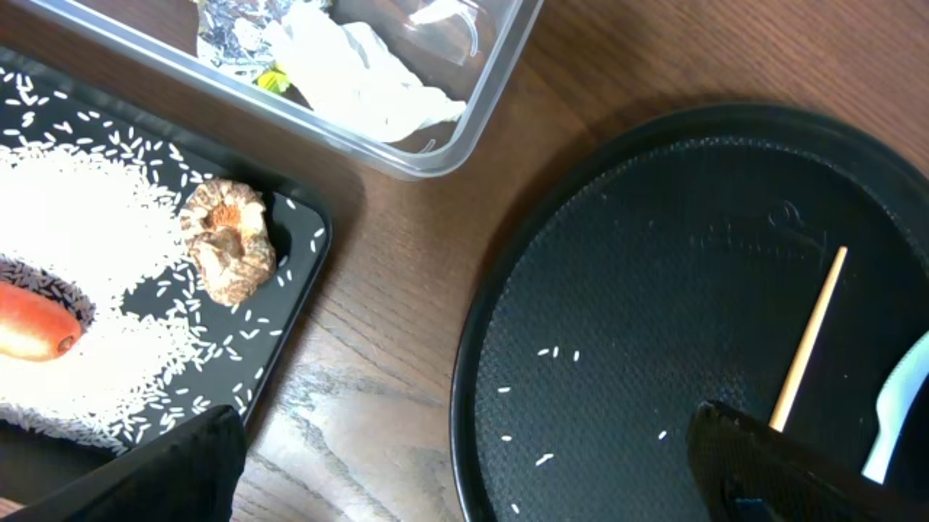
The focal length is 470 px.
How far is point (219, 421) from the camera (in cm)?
8.6
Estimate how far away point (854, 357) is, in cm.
30.4
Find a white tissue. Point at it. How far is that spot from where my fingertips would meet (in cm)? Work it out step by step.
Where the fingertips would meet: pixel (464, 428), depth: about 9.5 cm
White tissue: pixel (366, 94), depth: about 24.5 cm
Ahead = object depth - fingertip depth = 24.5 - 9.5 = 15.0 cm
Right of the fingertips: about -5.2 cm
Down from the fingertips: about -12.1 cm
Total distance = sqrt(ahead^2 + right^2 + down^2) = sqrt(15.0^2 + (-5.2)^2 + (-12.1)^2) = 20.0 cm
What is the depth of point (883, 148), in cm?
30.1
